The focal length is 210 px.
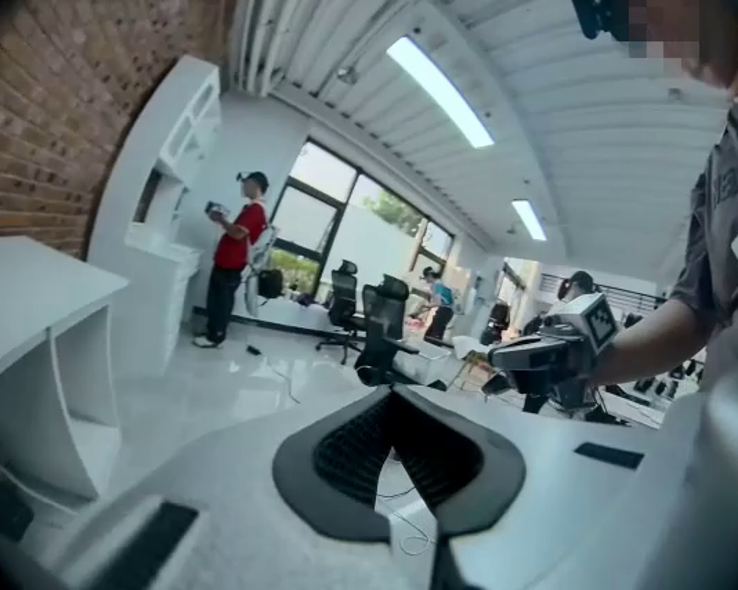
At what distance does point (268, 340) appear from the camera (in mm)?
2239

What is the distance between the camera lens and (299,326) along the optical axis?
2774 mm

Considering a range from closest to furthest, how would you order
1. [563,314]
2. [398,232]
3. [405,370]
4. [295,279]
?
1. [563,314]
2. [405,370]
3. [295,279]
4. [398,232]

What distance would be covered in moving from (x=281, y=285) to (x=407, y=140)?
2575 mm

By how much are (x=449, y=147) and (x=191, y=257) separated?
2980 millimetres

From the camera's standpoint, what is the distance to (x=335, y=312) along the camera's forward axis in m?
2.540

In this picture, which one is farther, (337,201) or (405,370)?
(337,201)

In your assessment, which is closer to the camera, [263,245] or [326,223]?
[263,245]

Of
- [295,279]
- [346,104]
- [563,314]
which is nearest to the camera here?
[563,314]

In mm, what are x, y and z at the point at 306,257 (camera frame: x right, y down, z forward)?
(-912, -533, 2950)

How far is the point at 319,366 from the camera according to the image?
209.0 centimetres

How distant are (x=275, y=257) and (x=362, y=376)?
2129 millimetres

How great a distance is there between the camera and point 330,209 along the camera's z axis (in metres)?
2.978

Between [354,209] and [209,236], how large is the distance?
2.034 metres

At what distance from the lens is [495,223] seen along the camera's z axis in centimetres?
365.4

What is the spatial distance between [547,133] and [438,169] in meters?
1.655

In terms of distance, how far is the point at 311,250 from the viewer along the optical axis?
296.8cm

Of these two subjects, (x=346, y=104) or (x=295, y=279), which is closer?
(x=346, y=104)

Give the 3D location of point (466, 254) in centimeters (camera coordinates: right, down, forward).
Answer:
(206.1, -84.0, 411.1)

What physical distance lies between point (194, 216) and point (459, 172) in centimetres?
343.6

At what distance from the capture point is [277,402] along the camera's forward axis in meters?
1.341

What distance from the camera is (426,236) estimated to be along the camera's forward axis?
3.941 m

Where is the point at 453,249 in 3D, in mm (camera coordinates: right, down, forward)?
(1814, -969, 4195)
